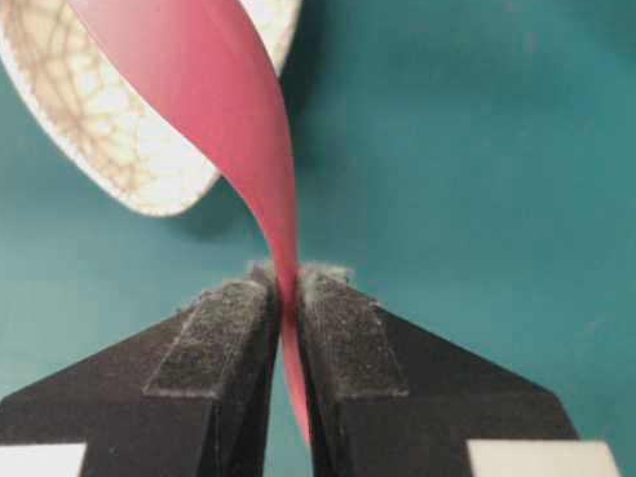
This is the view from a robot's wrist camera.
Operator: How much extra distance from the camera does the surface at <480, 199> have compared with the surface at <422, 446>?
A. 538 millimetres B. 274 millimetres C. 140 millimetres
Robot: C
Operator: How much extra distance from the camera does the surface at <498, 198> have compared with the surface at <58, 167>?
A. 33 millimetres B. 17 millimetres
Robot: A
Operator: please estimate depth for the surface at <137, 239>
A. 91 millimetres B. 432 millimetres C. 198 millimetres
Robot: C
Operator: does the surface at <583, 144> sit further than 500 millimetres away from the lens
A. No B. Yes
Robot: A
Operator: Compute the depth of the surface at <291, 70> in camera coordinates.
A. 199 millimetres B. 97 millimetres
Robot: A
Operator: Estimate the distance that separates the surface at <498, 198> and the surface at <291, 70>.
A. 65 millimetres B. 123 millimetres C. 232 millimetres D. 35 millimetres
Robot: A
